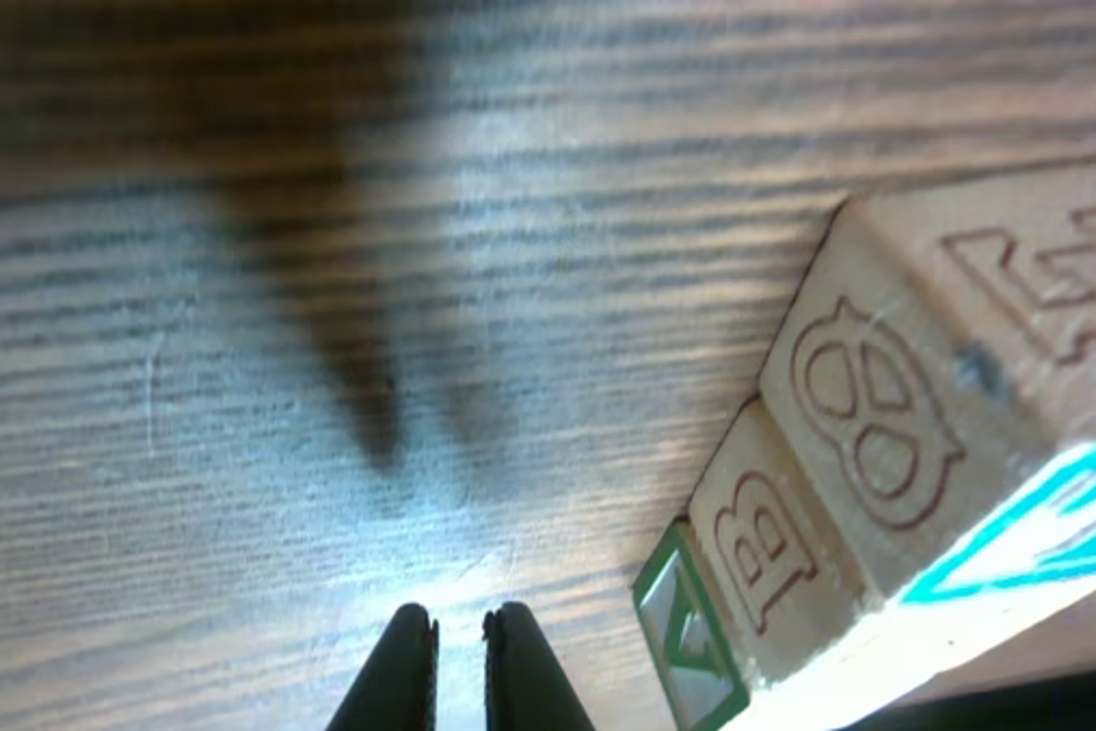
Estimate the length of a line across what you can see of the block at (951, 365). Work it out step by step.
Real span ≈ 4.1 cm
Edges: (951, 187), (951, 600)
Apparent span = 600 - 187 = 413 px
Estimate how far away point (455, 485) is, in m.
0.096
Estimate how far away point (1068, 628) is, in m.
0.231
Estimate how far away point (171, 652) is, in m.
0.123
